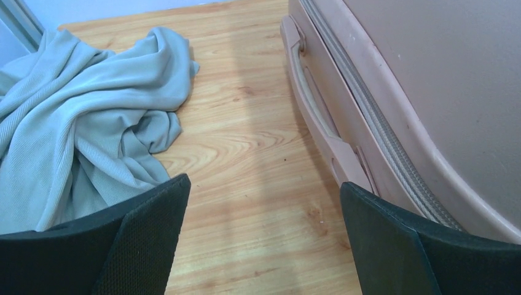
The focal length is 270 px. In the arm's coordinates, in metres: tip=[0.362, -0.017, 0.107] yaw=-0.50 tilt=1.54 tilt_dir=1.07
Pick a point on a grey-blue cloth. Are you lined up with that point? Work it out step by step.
Grey-blue cloth: at (91, 99)
Going straight down, the gripper lands at: (273, 241)
Offset right in the picture: about -0.156 m
Offset up in the picture: about 0.098 m
Picture right, in the arm's axes = (cos(yaw), sin(yaw)) = (cos(-0.50), sin(-0.50)) = (0.878, -0.479)
Picture up, in the arm's axes = (-sin(yaw), cos(yaw)) = (0.479, 0.878)
Move = offset right * picture right + offset up * picture up = -0.156 * (0.878, -0.479) + 0.098 * (0.479, 0.878) = (-0.090, 0.161) m
Goal = tip + move = (0.362, -0.017) + (-0.090, 0.161) = (0.272, 0.144) m
Distance to move = sqrt((-0.090)^2 + 0.161^2) = 0.184 m
Lined up (within 0.02 m)? 0.184 >= 0.02, so no
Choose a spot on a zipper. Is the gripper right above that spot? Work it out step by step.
Zipper: at (431, 208)
Going straight down, the gripper lands at: (273, 241)
Offset right in the picture: about 0.078 m
Offset up in the picture: about -0.024 m (measured in the arm's xy plane; from this camera angle, the point appears above the landing spot)
Picture right, in the arm's axes = (cos(yaw), sin(yaw)) = (cos(-0.50), sin(-0.50)) = (0.878, -0.479)
Picture up, in the arm's axes = (-sin(yaw), cos(yaw)) = (0.479, 0.878)
Move = offset right * picture right + offset up * picture up = 0.078 * (0.878, -0.479) + (-0.024) * (0.479, 0.878) = (0.057, -0.058) m
Goal = tip + move = (0.362, -0.017) + (0.057, -0.058) = (0.419, -0.075) m
Distance to move = sqrt(0.057^2 + (-0.058)^2) = 0.081 m
Lined up (within 0.02 m)? 0.081 >= 0.02, so no
